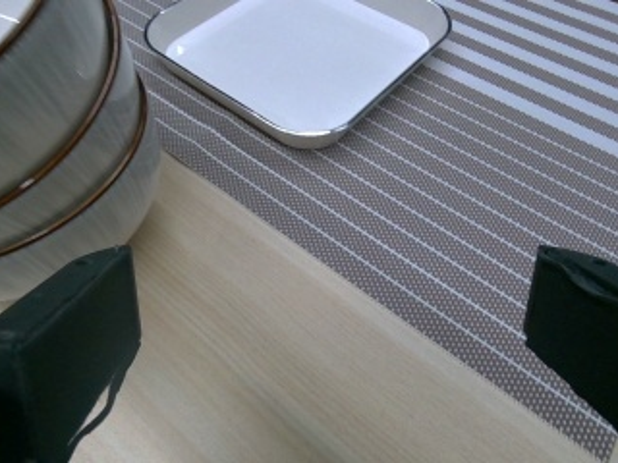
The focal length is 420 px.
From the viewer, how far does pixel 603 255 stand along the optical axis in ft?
0.66

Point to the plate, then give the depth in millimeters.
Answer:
(302, 58), 265 millimeters

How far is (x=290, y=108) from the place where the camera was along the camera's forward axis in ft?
0.79

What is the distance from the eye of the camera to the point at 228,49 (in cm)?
26.9

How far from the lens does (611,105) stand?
254 mm

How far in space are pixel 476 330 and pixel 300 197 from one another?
101 millimetres

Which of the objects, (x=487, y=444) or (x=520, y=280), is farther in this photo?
(x=520, y=280)

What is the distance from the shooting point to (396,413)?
16.1 centimetres

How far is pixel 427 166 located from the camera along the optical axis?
0.22 m

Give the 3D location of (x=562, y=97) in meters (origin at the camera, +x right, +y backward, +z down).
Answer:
(0.152, -0.256, -0.081)

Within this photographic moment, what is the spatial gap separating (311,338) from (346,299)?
0.076ft

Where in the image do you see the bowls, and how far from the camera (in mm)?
(2,136), 98 mm

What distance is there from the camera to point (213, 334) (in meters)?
0.17

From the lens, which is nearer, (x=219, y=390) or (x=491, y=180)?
(x=219, y=390)

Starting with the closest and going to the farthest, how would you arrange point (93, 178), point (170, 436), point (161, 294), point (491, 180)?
point (93, 178) → point (170, 436) → point (161, 294) → point (491, 180)

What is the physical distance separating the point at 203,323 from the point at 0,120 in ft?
0.35

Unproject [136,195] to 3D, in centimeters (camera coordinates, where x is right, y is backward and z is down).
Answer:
(-6.4, -15.3, -1.3)

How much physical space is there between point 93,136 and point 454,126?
0.628ft

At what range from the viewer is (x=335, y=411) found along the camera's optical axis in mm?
161
